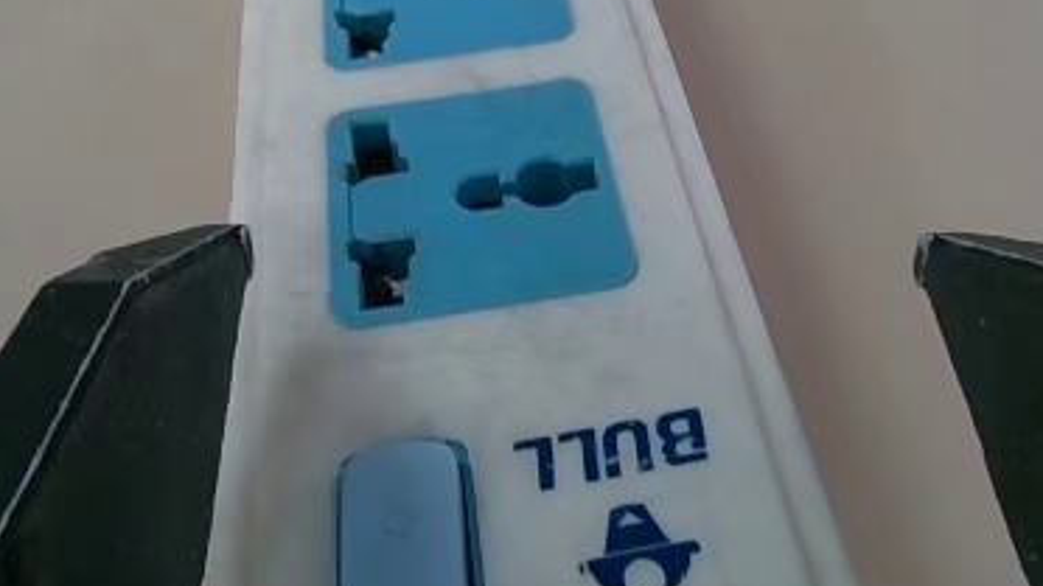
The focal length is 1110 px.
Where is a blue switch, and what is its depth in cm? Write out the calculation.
Pixel: (405, 542)
Endpoints: (334, 551), (477, 546)
Size in the image = √((477 - 334)² + (551 - 546)²) = 143 px
True size ≈ 1.2 cm
Depth = focal length · true size / size in the image = 1110 · 1.2 / 143 = 9.3 cm
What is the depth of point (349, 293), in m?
0.117
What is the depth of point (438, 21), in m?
0.146
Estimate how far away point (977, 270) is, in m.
0.091
